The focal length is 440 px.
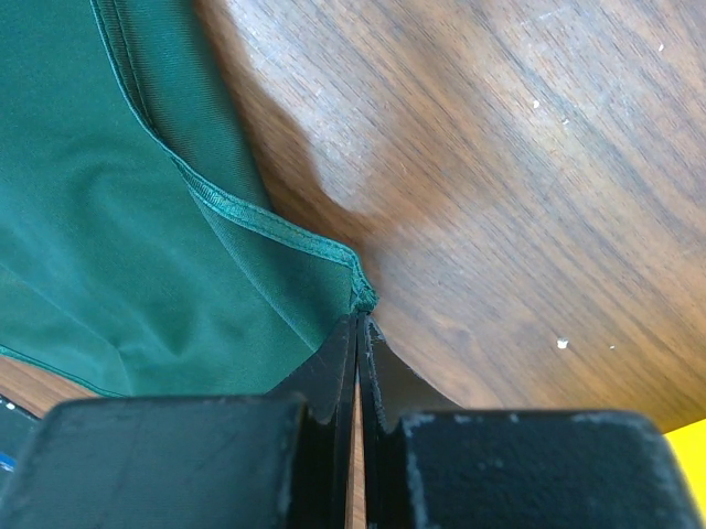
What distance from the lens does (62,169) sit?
17.7 cm

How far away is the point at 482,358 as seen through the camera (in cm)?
20.4

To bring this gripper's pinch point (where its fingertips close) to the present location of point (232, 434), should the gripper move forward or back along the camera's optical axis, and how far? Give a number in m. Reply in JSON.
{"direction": "back", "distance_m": 0.117}

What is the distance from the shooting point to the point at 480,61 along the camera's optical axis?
0.460 ft

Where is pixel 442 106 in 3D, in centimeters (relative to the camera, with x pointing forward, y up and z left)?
(14.9, 5.7, -2.8)

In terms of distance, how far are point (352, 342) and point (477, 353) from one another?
106 millimetres

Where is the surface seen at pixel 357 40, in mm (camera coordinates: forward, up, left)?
(142, 76, 1)

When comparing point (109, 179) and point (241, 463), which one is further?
point (109, 179)

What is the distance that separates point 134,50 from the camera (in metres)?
0.15

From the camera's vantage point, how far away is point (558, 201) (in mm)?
160

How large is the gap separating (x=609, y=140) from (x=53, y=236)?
23.0cm

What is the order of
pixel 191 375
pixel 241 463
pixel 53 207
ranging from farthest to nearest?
pixel 191 375, pixel 53 207, pixel 241 463

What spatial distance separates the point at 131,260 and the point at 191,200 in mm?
46

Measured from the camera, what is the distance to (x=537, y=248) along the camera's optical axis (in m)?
0.17

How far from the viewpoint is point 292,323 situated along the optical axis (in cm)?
19.6

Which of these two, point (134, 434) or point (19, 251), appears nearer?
point (134, 434)

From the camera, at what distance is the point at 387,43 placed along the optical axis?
142 mm

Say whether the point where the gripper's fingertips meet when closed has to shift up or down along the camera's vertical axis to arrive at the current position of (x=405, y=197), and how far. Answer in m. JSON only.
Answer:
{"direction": "up", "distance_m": 0.046}

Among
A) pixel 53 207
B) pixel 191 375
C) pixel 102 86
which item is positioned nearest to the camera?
pixel 102 86

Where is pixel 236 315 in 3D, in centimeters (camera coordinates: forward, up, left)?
(20.6, -2.1, 6.0)

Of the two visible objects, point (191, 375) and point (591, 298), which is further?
point (191, 375)

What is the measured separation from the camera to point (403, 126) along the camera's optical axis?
0.507 feet

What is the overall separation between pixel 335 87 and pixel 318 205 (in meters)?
0.05

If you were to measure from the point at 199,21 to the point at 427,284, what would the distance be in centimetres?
13.0

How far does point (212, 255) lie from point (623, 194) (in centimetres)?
16.6

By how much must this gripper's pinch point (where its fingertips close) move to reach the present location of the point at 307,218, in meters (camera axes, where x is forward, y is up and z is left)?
(0.029, 0.040, 0.021)

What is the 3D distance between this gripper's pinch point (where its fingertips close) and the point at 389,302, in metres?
0.05
